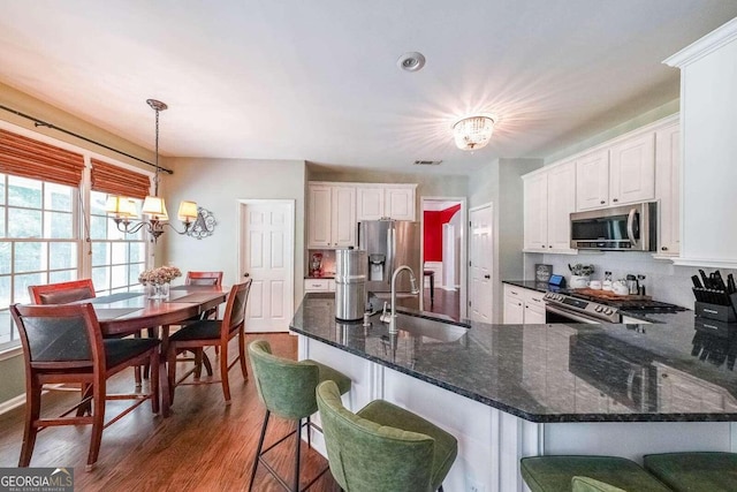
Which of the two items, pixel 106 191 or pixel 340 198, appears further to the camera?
pixel 340 198

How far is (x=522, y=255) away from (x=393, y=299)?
331cm

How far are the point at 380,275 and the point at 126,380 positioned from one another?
318 cm

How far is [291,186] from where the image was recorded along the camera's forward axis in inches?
171

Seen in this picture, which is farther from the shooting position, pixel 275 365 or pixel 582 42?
pixel 582 42

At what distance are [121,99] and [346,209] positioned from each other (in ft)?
9.67

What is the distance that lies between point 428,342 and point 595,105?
2.71 metres

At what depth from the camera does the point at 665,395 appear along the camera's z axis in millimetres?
909

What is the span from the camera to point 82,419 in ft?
5.59

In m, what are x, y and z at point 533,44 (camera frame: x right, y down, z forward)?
(1.03, -1.25, 1.79)

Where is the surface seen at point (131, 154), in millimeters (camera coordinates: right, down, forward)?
(-3046, -1171, 3705)

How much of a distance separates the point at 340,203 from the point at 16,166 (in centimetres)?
341

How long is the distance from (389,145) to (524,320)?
8.79 ft

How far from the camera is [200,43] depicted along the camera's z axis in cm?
181

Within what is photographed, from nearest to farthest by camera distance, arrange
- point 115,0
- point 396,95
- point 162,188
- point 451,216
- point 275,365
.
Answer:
1. point 275,365
2. point 115,0
3. point 396,95
4. point 162,188
5. point 451,216

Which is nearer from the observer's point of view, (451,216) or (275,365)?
(275,365)

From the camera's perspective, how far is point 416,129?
3.14 m

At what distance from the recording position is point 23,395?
241 centimetres

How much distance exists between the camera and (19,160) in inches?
92.8

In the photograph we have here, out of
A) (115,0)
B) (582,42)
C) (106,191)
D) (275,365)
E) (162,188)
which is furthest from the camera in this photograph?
(162,188)

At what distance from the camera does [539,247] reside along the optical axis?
12.0ft

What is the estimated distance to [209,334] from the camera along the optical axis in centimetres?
250

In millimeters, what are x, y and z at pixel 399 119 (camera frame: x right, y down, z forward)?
(306, -1269, 2883)
